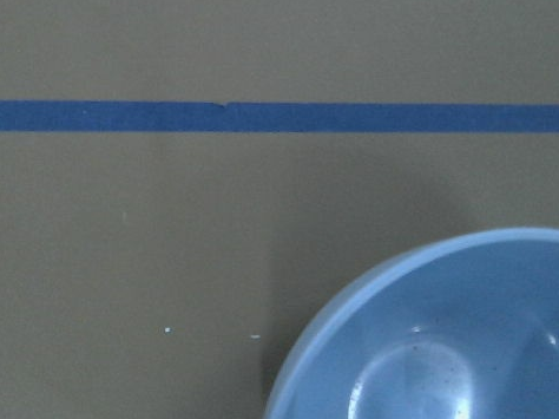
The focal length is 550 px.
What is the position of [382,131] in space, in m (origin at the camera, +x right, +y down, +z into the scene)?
(0.035, -0.027, 0.191)

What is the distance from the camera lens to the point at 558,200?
0.204 m

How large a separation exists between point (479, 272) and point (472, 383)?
1.95 inches

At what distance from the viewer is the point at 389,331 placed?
182 mm

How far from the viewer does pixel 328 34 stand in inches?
7.31

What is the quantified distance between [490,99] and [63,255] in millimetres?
155

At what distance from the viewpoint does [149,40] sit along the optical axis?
175mm

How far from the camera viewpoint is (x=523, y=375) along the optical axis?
185mm

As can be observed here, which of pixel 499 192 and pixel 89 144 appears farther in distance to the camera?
pixel 499 192

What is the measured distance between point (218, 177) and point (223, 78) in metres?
0.033

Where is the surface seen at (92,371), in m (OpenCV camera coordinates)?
(-0.061, 0.053, 0.177)

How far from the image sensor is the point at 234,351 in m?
0.185

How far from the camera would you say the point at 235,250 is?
0.602 ft

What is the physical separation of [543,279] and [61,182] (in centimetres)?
14.7

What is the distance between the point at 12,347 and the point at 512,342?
161mm

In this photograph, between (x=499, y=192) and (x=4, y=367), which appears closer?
(x=4, y=367)

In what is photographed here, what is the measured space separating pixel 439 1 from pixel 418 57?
0.021m

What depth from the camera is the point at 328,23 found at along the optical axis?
18.5cm

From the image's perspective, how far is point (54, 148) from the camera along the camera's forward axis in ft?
0.562

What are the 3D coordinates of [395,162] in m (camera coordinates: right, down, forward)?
(0.040, -0.016, 0.192)
